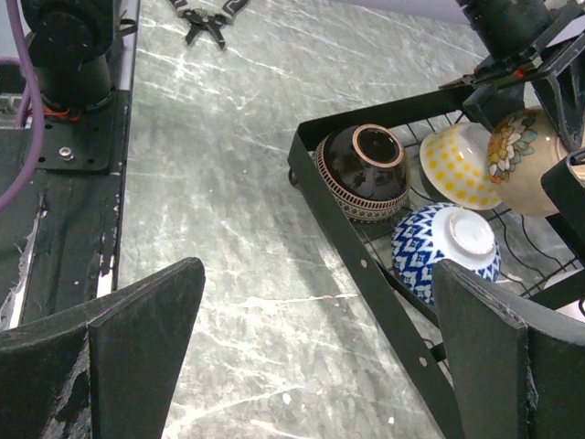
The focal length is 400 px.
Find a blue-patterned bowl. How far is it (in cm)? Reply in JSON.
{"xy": [445, 232], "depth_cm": 37.3}
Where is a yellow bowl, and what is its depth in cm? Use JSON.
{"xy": [452, 150], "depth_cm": 45.5}
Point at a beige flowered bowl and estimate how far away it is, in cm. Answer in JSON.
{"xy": [526, 150], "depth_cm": 36.6}
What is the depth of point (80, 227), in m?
0.350
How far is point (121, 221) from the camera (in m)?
0.366
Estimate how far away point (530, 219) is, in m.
0.525
